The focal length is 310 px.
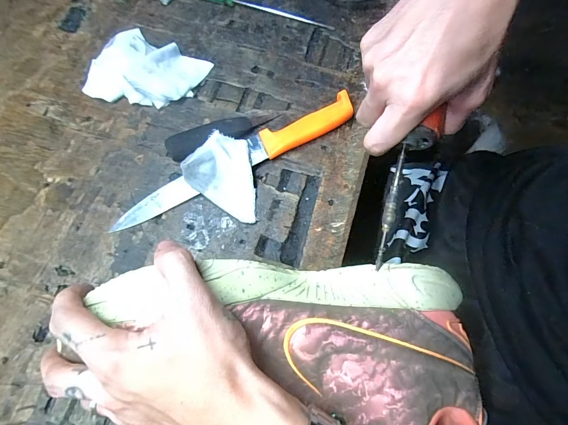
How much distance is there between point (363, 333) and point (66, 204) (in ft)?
1.086

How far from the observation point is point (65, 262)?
318 millimetres

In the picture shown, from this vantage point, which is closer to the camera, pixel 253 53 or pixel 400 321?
pixel 400 321

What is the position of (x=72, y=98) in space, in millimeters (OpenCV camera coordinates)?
(-261, -142, 387)

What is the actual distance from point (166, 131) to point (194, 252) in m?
0.152

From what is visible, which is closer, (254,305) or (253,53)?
(254,305)

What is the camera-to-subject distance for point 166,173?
352mm

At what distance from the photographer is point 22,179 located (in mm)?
350

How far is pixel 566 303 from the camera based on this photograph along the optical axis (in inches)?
10.65

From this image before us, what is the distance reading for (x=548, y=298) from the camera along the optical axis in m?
0.281

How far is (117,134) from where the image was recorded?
367 mm

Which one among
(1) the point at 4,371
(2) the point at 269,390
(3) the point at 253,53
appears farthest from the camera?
(3) the point at 253,53

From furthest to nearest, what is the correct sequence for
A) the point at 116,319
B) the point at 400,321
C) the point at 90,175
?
the point at 90,175 → the point at 400,321 → the point at 116,319

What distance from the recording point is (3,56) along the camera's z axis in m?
0.410

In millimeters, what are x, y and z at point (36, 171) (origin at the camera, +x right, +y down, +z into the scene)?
(-280, -46, 353)

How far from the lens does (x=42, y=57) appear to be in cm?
40.9

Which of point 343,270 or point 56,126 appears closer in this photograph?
point 343,270

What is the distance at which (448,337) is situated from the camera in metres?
0.225

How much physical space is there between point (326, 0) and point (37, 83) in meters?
0.395

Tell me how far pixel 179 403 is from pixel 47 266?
0.796 feet

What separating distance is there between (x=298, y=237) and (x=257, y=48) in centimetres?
25.9

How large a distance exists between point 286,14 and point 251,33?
54 millimetres

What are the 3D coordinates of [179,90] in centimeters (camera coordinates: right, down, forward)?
(-12.6, -14.7, 37.6)
